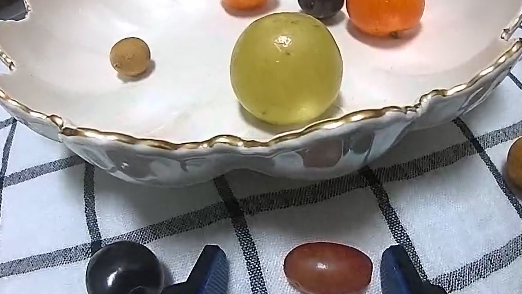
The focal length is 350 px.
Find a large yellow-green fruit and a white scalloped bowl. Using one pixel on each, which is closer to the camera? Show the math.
Large yellow-green fruit: at (286, 62), depth ≈ 12.9 cm
White scalloped bowl: at (177, 125), depth ≈ 15.4 cm
Comparison: 12.9 < 15.4
Closer: large yellow-green fruit
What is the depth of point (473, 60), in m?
0.135
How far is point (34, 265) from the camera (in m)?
0.115
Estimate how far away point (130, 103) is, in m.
0.163
